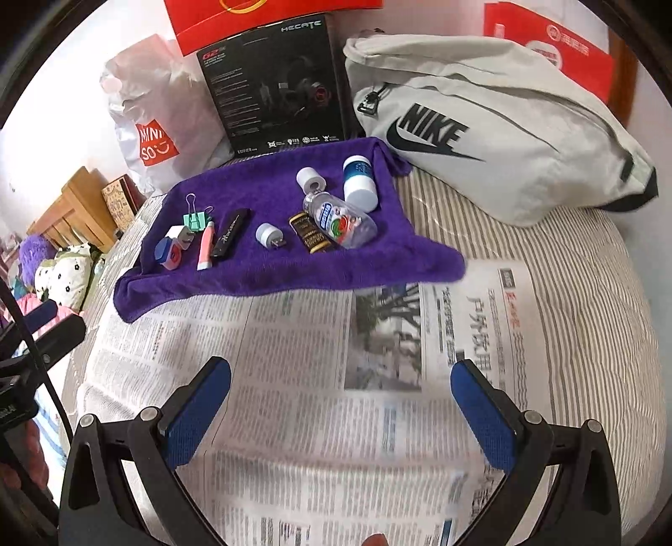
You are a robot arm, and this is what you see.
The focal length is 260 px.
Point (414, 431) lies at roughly 16 cm from the camera.
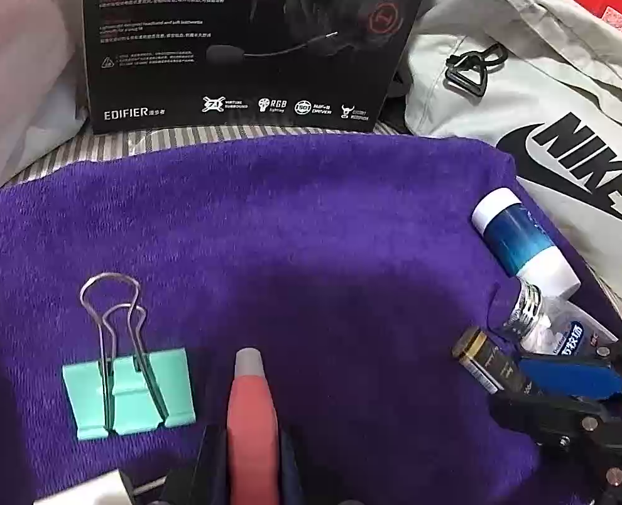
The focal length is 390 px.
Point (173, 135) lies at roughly 23 cm from the camera.
